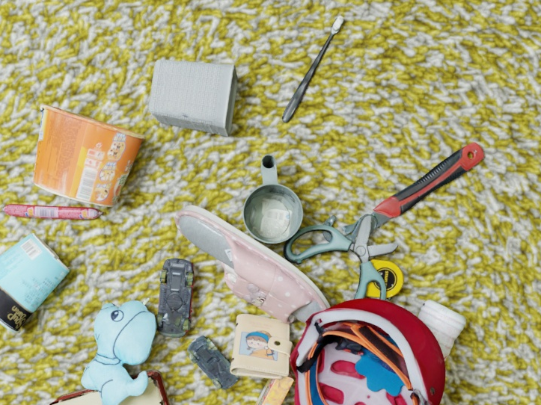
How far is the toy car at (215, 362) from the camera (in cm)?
103.4
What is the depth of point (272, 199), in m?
0.955
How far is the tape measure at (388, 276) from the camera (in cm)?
103.4
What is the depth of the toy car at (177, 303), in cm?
102.6
